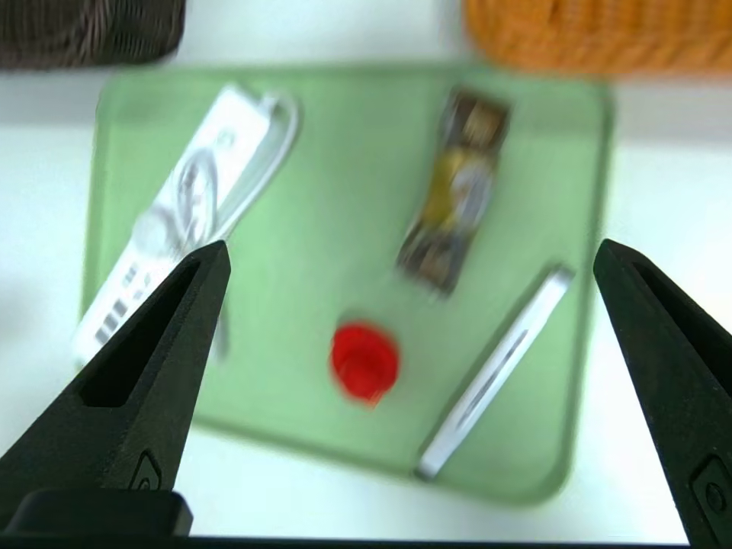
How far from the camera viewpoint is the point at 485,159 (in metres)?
0.277

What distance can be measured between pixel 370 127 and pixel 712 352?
278mm

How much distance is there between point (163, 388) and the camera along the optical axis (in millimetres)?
81

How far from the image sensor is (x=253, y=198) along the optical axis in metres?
0.355

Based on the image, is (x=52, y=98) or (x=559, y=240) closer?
(x=559, y=240)

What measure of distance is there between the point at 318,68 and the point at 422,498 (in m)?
0.299

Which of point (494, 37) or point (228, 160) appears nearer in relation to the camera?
point (494, 37)

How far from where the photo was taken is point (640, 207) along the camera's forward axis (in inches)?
11.05

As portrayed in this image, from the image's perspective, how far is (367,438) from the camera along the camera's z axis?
33.4cm

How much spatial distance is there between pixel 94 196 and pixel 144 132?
0.068m

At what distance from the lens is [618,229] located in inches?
11.20

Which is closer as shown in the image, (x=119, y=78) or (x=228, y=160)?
(x=228, y=160)

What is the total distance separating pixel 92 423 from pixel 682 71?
0.792 ft

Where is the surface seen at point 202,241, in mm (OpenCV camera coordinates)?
(-111, -23, 337)

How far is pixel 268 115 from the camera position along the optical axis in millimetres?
326

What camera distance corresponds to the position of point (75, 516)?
5.4 cm

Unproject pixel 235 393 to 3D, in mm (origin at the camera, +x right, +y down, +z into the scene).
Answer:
(-97, 88, 368)

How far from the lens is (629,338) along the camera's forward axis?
10.0cm

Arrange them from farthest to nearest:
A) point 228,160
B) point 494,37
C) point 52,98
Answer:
point 52,98 → point 228,160 → point 494,37

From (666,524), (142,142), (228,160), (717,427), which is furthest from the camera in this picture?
(142,142)

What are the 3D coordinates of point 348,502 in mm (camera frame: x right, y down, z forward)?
(-12, 158, 341)

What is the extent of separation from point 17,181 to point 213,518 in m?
0.346

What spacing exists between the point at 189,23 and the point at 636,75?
32.5cm
